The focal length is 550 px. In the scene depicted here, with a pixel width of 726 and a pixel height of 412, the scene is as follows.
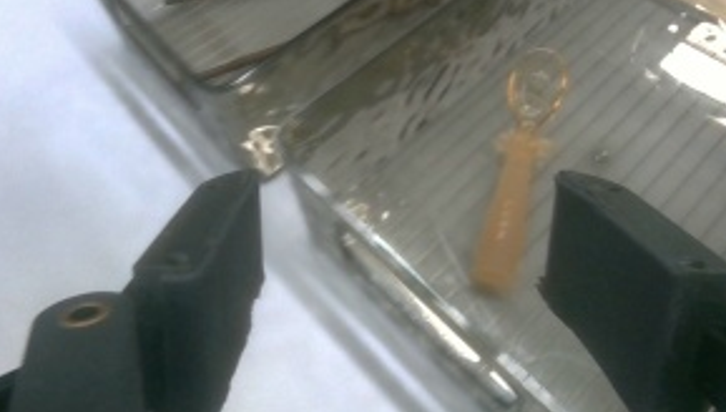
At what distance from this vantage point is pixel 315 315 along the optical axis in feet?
0.796

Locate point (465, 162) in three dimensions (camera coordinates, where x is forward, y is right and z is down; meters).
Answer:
(0.271, 0.051, -0.022)

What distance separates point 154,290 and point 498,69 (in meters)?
0.265

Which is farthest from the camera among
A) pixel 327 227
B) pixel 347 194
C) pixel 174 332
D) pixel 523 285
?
pixel 347 194

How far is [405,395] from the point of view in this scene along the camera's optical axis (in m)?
0.225

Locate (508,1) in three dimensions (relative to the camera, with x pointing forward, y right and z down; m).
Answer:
(0.262, 0.071, -0.100)

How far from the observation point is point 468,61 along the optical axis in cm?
26.9

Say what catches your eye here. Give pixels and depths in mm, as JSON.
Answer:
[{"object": "small wooden spoon", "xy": [508, 209], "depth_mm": 249}]

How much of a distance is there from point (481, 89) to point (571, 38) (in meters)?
0.065

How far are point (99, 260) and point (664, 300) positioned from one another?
25.2 centimetres

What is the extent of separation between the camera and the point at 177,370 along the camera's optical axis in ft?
0.231

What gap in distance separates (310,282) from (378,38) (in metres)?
0.115

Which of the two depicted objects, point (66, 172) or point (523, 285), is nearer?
point (523, 285)

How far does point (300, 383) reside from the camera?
0.230m

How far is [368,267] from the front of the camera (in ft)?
0.701

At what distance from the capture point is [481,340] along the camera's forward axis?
6.19 inches

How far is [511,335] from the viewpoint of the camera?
0.757ft

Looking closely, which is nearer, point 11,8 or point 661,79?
point 661,79
